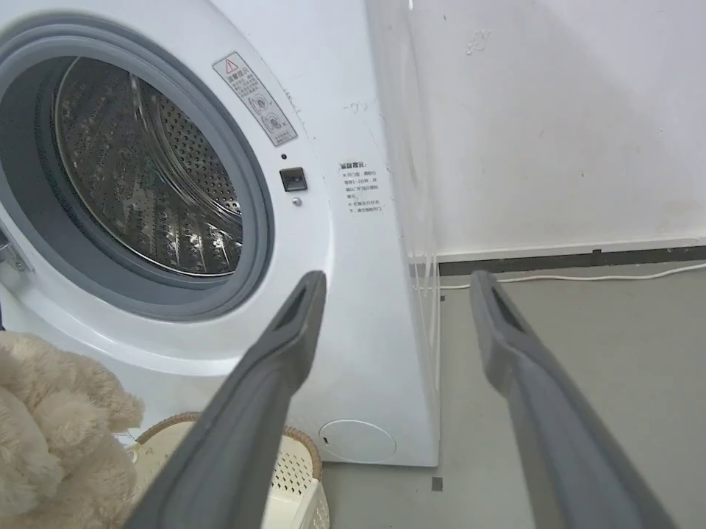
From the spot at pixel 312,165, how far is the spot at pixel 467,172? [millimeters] around 570 millimeters
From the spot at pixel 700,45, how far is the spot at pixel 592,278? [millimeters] around 506 millimeters
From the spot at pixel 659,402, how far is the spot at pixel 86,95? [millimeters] around 946 millimeters
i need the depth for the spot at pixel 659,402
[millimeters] around 547 millimeters
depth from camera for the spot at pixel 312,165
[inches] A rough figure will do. around 13 inches
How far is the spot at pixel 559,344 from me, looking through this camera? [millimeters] around 694 millimeters
